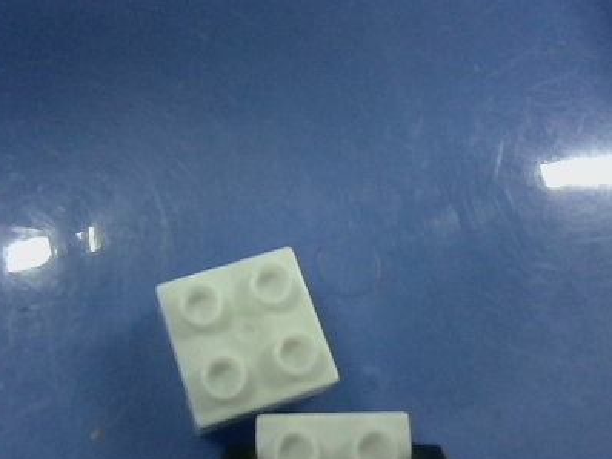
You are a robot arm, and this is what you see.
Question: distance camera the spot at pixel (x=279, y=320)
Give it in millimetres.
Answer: Roughly 153 millimetres from the viewpoint.

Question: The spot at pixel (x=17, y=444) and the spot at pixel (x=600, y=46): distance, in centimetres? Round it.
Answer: Looks like 20 centimetres.

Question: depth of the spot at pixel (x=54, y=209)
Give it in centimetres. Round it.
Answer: I'd estimate 18 centimetres.

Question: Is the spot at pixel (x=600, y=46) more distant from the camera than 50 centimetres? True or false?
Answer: False.

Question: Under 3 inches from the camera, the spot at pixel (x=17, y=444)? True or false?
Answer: False.

